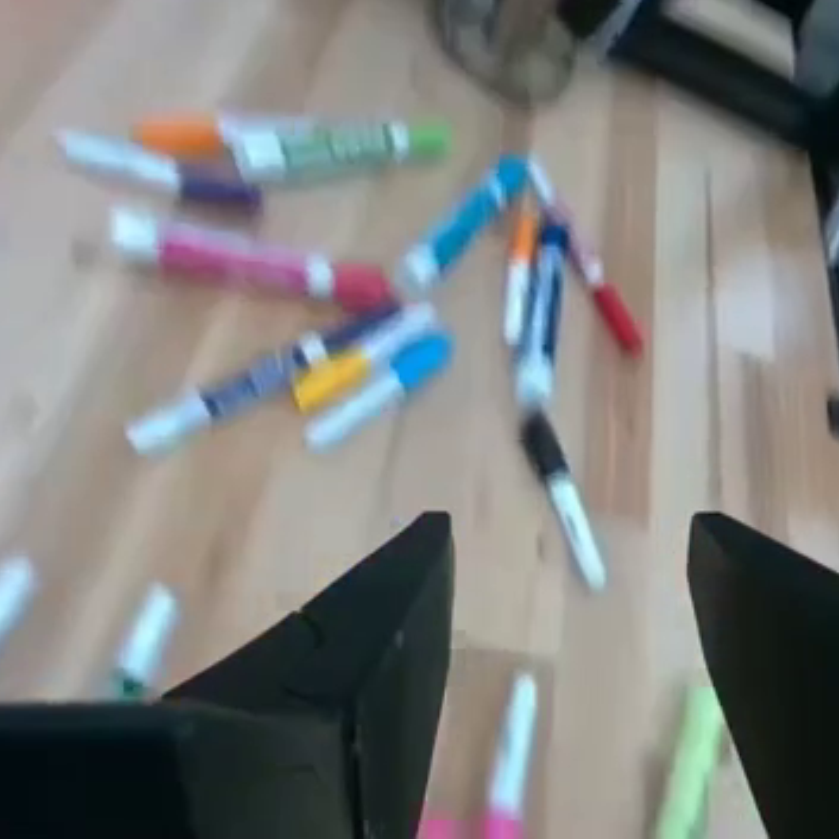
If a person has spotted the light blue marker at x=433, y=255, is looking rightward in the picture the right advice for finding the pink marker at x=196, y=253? no
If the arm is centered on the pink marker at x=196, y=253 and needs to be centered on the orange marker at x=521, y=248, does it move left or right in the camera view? right
